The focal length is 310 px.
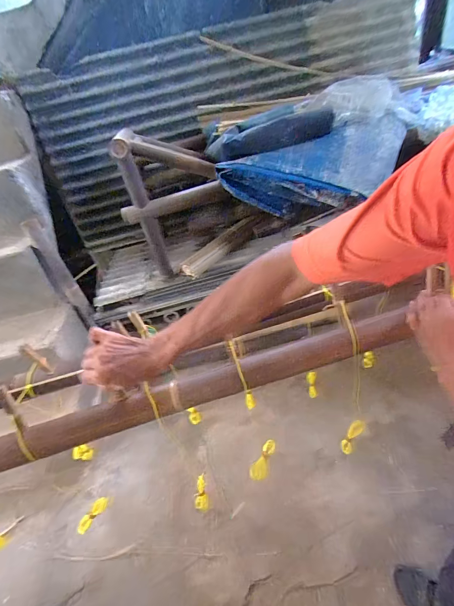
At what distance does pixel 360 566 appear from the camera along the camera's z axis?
0.93 metres

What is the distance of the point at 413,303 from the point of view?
1.673 feet

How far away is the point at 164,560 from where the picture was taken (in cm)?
102.3

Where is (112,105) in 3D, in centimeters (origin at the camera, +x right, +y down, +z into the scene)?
(-62.8, -108.4, 171.2)

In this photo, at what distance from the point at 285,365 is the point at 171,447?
1056 millimetres

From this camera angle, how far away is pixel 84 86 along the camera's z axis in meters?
1.60

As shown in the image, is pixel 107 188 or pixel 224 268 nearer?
pixel 224 268

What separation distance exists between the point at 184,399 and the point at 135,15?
1849 mm

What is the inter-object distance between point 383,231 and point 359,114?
1.38 metres

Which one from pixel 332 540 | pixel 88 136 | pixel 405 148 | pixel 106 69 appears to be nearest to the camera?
pixel 332 540

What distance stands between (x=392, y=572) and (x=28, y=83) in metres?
2.38

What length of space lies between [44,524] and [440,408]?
5.206 ft

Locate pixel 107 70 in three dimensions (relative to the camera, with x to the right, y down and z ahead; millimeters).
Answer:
(-594, -1159, 1552)

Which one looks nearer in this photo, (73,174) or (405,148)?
(405,148)

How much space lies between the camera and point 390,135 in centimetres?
135.6

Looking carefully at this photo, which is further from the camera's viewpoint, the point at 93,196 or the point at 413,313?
the point at 93,196

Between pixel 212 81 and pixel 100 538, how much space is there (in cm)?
225.4

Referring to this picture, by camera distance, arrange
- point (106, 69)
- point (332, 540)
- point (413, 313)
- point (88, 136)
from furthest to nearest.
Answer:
point (88, 136) → point (106, 69) → point (332, 540) → point (413, 313)

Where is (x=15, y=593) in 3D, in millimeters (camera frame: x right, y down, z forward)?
(-678, 931, 996)

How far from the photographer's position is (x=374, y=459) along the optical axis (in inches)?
45.03

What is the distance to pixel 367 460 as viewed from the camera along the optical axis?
3.763ft

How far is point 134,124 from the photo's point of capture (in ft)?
5.99

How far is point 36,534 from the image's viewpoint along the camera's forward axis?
119.0cm
